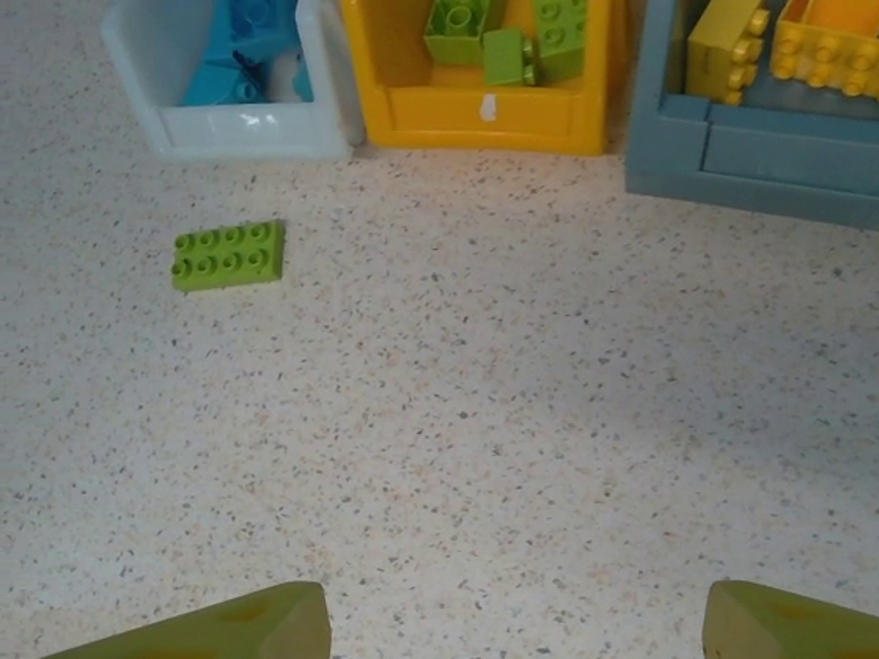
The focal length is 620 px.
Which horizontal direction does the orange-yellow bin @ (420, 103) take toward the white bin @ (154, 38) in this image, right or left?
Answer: left
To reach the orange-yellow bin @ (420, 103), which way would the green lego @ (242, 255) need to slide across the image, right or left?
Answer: right
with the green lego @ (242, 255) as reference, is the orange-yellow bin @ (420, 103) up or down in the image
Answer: up
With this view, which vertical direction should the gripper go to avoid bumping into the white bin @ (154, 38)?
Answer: down
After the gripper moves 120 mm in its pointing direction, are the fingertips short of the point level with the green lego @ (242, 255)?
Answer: yes
